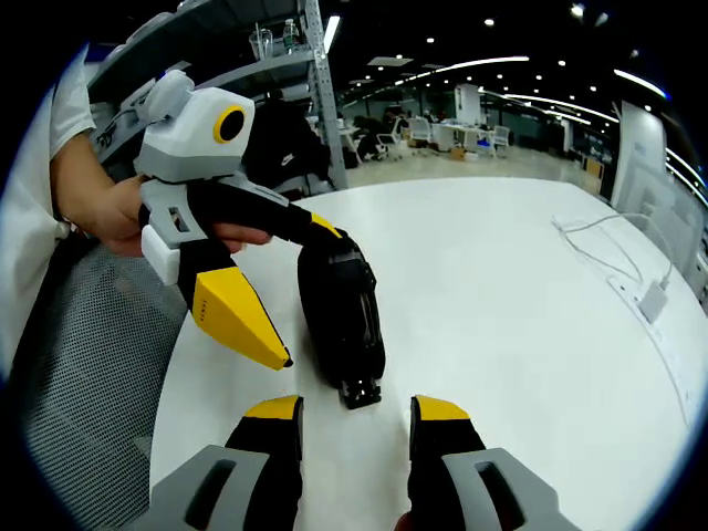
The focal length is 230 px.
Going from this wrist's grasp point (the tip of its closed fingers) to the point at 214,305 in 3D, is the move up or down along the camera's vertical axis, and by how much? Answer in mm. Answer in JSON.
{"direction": "up", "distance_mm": 53}

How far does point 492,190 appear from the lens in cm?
42.7

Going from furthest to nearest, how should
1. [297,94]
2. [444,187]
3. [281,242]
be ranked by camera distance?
[297,94] > [444,187] > [281,242]

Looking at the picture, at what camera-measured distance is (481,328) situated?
18.2 centimetres

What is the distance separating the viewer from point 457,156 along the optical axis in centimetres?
330.4

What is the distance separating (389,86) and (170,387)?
19.435ft

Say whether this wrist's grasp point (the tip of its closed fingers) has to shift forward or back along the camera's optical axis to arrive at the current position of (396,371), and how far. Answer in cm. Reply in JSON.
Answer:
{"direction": "forward", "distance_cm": 3.8}

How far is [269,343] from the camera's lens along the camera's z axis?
0.082 m

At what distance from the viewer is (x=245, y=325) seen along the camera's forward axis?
0.079m

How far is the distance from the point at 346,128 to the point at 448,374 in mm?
3969

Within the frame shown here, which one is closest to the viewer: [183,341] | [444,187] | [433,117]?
[183,341]

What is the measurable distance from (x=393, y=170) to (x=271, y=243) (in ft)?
9.913

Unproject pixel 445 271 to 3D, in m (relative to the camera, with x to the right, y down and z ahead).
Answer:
(0.096, -0.011, 0.241)

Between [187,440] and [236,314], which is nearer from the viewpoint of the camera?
[236,314]

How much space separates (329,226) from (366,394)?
131mm

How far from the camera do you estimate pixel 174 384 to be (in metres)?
0.159

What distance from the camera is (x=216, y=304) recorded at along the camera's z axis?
0.078 metres

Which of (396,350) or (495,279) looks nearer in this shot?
(396,350)

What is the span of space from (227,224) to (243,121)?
0.077m

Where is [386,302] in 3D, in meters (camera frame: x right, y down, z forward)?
(0.028, 0.019, 0.217)

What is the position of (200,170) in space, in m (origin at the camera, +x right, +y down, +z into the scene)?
(-0.095, -0.068, 0.108)

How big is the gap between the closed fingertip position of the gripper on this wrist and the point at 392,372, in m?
0.044

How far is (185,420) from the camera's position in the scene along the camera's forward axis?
132 mm

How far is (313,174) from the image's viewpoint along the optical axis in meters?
0.900

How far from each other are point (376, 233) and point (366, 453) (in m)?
0.260

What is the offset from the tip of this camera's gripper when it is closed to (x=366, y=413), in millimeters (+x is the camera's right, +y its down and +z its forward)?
(3, 28, 17)
